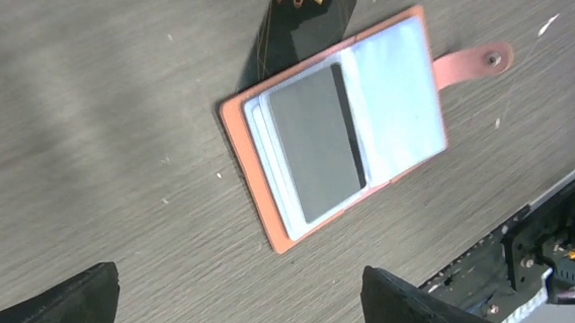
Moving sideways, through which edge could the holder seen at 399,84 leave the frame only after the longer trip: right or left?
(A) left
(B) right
A
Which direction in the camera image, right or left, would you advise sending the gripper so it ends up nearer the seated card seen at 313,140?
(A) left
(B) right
B
